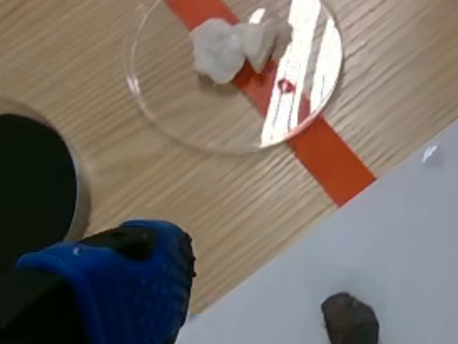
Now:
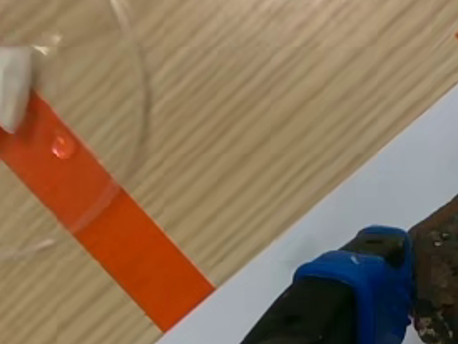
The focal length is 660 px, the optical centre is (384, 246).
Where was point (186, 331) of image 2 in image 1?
[354, 207]
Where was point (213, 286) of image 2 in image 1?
[374, 178]
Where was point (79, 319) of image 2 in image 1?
[280, 198]
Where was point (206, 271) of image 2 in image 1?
[371, 168]
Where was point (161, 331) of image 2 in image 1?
[337, 206]
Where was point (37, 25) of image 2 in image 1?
[277, 21]
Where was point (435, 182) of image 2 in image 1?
out of view
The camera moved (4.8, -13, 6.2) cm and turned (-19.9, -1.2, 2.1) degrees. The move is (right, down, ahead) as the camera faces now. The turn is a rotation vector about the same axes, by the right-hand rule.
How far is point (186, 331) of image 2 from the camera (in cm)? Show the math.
Match in image 1: (354, 207)
Lens distortion: small
Corrected for the turn = (354, 207) rotated by (19.9, 1.2, -2.1) degrees = (360, -37)
Parallax in y = -37 − 331 = -368 px
Pixels from centre = -37 − 246 = -283 px
Depth = (focal length × move down − pixels from centre × move ahead) / parallax = (660 × (-13) − (-283) × 6.2) / (-368) = (-8580 − (-1754.6)) / (-368) = -6825.4 / (-368) = 18.5 cm
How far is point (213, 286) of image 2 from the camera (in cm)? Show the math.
Match in image 1: (374, 178)
Lens distortion: small
Corrected for the turn = (374, 178) rotated by (19.9, 1.2, -2.1) degrees = (380, -73)
Parallax in y = -73 − 286 = -359 px
Pixels from centre = -73 − 246 = -319 px
Depth = (focal length × move down − pixels from centre × move ahead) / parallax = (660 × (-13) − (-319) × 6.2) / (-359) = (-8580 − (-1977.8)) / (-359) = -6602.2 / (-359) = 18.4 cm
